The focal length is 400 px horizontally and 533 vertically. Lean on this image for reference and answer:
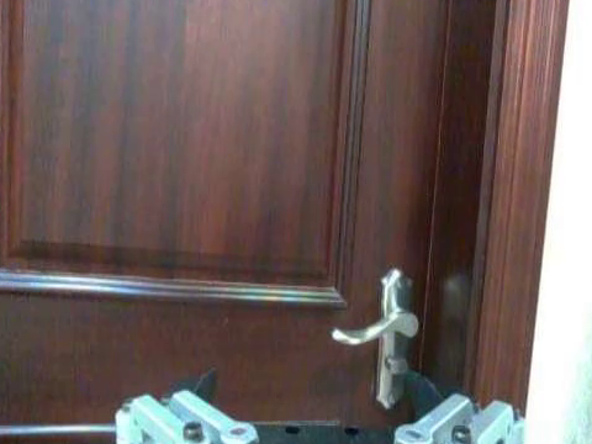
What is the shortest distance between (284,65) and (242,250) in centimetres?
19.7

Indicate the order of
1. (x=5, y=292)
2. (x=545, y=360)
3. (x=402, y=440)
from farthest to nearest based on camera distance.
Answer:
(x=545, y=360) → (x=5, y=292) → (x=402, y=440)

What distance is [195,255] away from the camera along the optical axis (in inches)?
21.26

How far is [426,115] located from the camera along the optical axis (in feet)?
1.944

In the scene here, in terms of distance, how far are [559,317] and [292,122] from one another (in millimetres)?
410

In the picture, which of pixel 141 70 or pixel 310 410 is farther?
pixel 310 410

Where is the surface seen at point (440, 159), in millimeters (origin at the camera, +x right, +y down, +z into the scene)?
(208, -67, 583)

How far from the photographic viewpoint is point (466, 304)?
52.2 cm

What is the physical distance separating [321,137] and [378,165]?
8.8cm

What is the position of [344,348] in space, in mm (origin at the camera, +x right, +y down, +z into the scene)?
(71, 138, 582)

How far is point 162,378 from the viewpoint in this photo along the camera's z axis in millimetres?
532

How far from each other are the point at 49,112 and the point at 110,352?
9.32 inches

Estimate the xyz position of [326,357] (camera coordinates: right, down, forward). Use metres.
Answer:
(0.044, 0.146, 0.577)

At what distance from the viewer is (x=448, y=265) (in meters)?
0.557

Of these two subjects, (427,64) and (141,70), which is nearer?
(141,70)

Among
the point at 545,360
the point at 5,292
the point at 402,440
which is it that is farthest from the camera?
the point at 545,360

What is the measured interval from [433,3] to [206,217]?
0.394 m

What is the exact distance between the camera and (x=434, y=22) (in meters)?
0.590

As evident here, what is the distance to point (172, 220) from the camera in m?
0.533

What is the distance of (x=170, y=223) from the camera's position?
53.3cm

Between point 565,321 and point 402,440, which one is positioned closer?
point 402,440

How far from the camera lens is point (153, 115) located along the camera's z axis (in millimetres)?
525

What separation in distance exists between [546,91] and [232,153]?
393 mm
